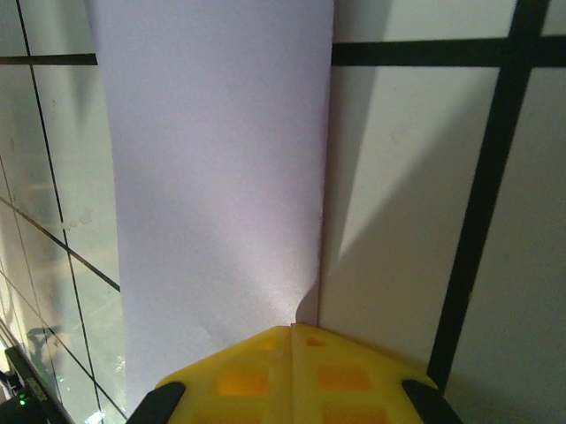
Tell me the distance between the camera and the spot at pixel (x=61, y=389). 12.5 in.
Between the spot at pixel (x=48, y=261) and the spot at pixel (x=339, y=389), what's closest to the camera? The spot at pixel (x=339, y=389).
Check: the spot at pixel (x=401, y=374) nearer than 4.2 in to camera? Return a boolean. True
If I drew a straight line from the spot at pixel (x=48, y=261) to the spot at pixel (x=339, y=389), how long would it be? 9.2 in.
Give the depth of the spot at pixel (x=148, y=169) relative to the camera. 4.7 in.
Estimate how far from the lens the spot at pixel (x=340, y=196) is. 2.9 in.
Could you check if the spot at pixel (x=320, y=177) is closer to the camera than 1 in? Return a boolean. False
